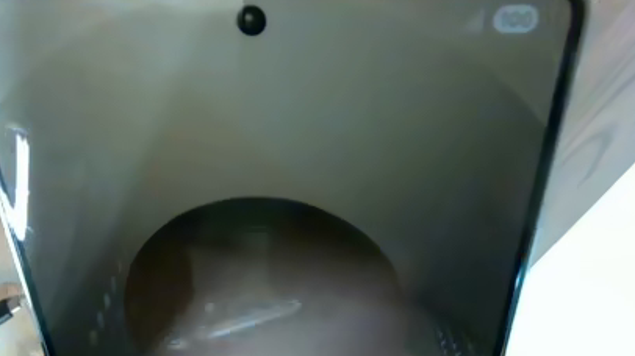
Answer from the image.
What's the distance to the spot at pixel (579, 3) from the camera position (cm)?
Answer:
About 7.3 cm
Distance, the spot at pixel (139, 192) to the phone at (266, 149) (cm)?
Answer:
About 2.2 cm
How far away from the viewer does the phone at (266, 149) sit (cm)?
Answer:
About 7.7 cm
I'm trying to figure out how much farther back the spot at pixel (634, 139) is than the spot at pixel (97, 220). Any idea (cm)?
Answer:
About 40.2 cm
